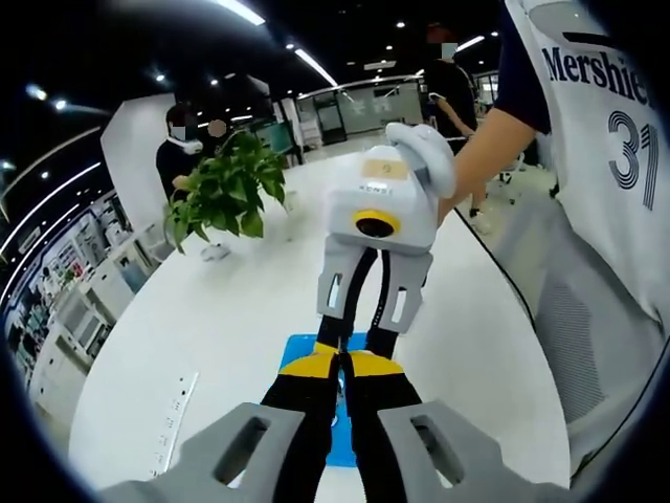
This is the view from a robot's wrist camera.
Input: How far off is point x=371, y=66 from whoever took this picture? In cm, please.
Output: 421.9
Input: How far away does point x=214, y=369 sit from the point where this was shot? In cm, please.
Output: 31.3
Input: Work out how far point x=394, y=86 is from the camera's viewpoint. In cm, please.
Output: 474.0
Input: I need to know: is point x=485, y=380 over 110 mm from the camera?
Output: Yes
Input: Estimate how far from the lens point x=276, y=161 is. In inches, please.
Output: 21.8
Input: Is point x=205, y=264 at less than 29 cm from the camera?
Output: No
